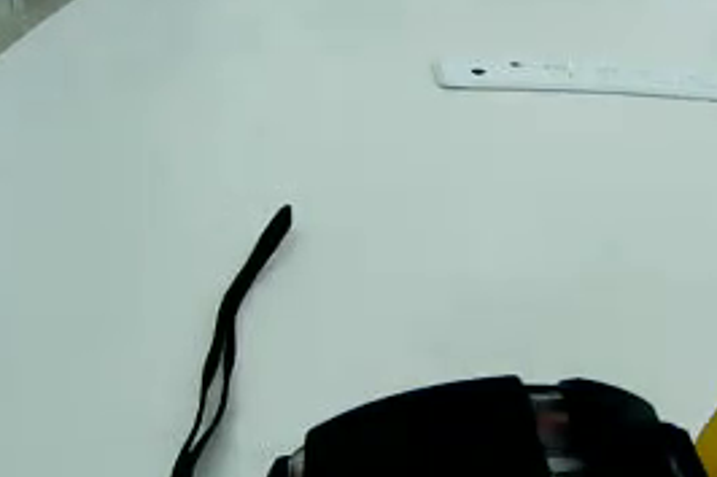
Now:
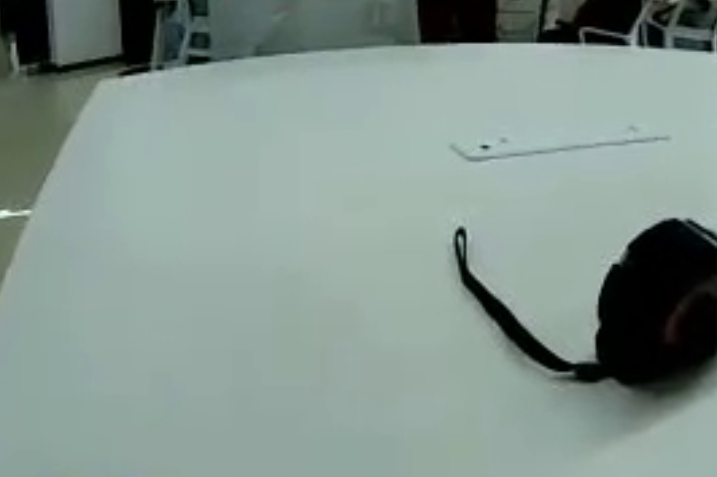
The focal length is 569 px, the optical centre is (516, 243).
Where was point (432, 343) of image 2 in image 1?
[94, 422]
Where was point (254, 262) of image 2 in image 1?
[34, 209]
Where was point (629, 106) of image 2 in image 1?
out of view
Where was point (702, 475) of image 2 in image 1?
out of view
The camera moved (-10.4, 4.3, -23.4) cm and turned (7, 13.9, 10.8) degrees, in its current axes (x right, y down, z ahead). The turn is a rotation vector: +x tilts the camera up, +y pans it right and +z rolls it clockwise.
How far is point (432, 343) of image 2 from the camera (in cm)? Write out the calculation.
In image 1: (94, 422)
Lens distortion: too large to triangulate
Estimated depth ≈ 33.2 cm
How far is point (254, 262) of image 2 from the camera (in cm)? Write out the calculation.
In image 1: (34, 209)
Lens distortion: too large to triangulate
Estimated depth ≈ 38.4 cm
